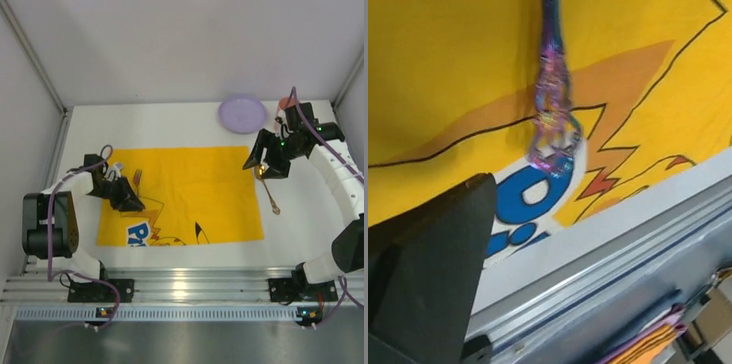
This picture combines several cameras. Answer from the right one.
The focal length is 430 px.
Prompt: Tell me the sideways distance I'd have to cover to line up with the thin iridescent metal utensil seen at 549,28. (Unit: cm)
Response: Should be 2.1 cm to the left.

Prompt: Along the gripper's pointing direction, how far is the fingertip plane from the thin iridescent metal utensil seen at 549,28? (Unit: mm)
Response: Estimated 28 mm.

